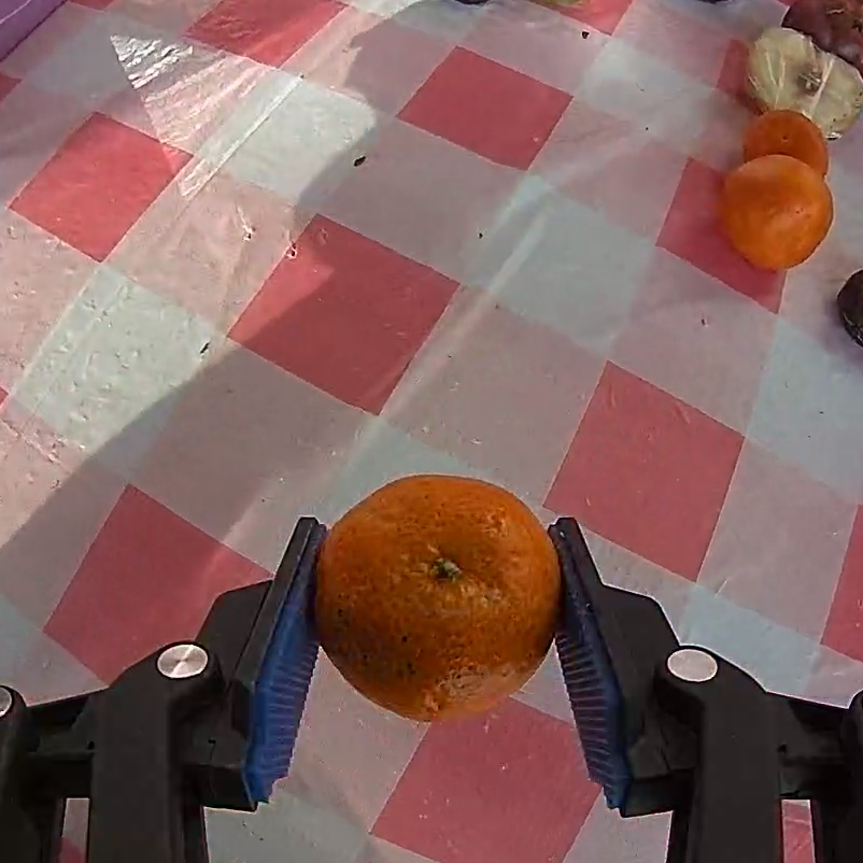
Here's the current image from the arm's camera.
Cropping away the half of the image with the red apple, which half would be kept, right or left?
Options: left | right
left

In 'from the camera, the large orange located at (434, 610) is on the ___ of the red apple', which option is incorrect, left or right?
Options: left | right
right

